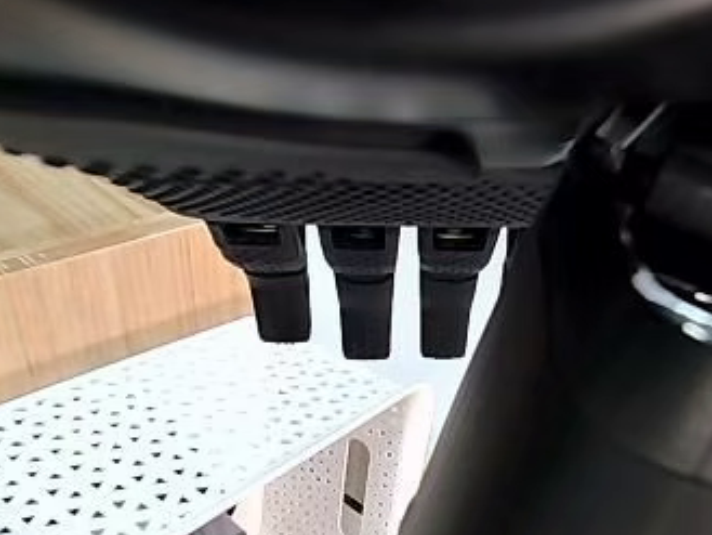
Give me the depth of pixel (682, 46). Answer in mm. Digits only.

50

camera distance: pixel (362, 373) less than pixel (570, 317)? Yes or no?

no

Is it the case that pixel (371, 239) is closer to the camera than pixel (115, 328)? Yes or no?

yes

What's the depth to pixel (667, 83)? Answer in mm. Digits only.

55

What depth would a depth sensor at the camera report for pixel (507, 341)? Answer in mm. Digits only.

71

